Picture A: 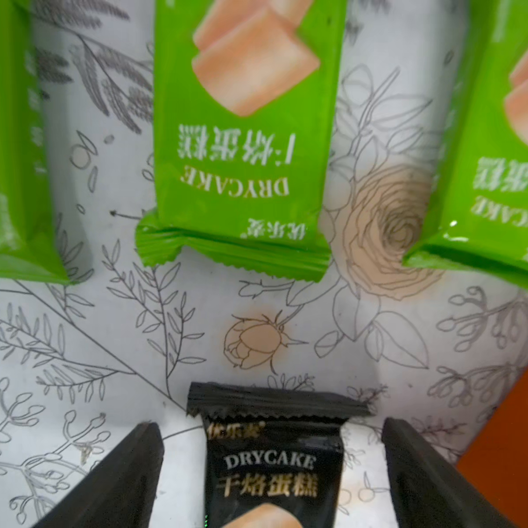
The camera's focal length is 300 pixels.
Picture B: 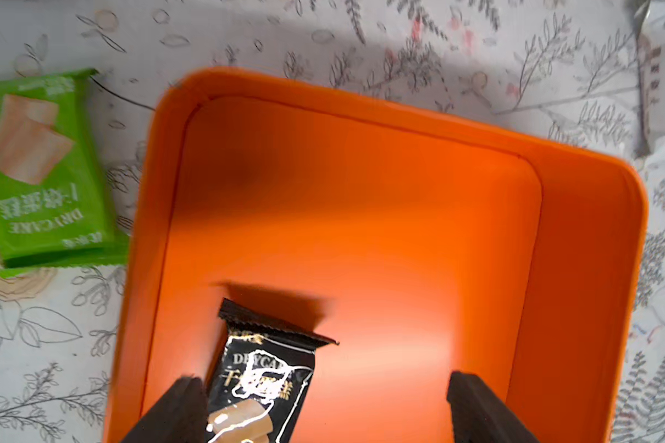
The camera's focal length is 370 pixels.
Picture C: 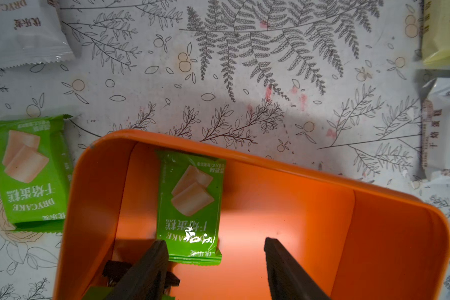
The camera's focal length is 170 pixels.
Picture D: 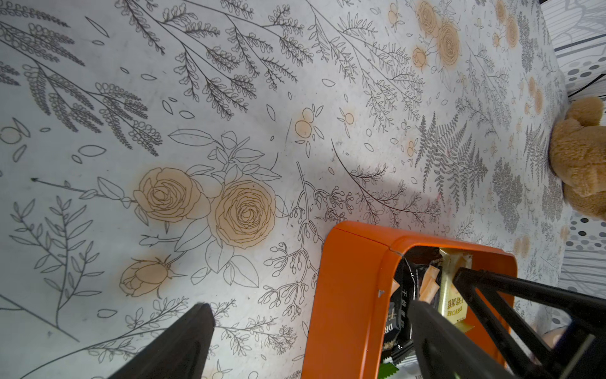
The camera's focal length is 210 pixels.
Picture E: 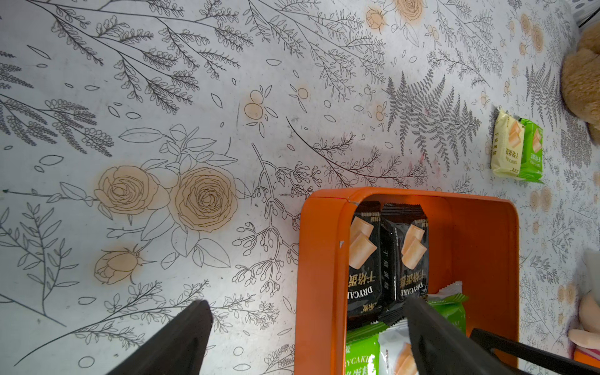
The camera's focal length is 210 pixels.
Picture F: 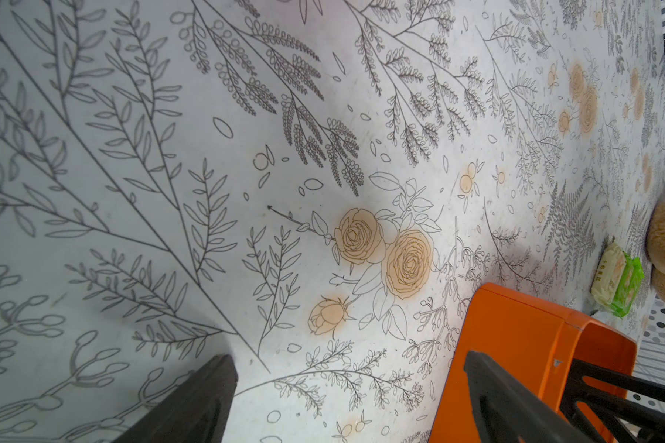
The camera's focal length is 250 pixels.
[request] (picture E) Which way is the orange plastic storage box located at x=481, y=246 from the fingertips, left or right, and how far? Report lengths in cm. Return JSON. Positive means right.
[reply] {"right_cm": 18.1}
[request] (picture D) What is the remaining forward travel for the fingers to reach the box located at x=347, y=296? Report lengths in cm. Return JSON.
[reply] {"value_cm": 2.9}
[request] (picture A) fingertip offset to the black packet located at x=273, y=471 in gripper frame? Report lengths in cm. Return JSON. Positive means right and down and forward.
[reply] {"right_cm": 0.3, "down_cm": 1.0, "forward_cm": -0.6}
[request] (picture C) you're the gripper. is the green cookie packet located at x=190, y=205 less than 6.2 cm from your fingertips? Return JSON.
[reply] {"value": true}
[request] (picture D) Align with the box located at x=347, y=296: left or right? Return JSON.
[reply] {"value": "right"}
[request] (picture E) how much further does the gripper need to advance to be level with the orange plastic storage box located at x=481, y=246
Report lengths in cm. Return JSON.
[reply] {"value_cm": 10.2}
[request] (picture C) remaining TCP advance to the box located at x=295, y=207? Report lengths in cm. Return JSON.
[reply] {"value_cm": 4.0}
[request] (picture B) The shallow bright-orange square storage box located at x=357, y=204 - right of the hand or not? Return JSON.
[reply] {"value": true}
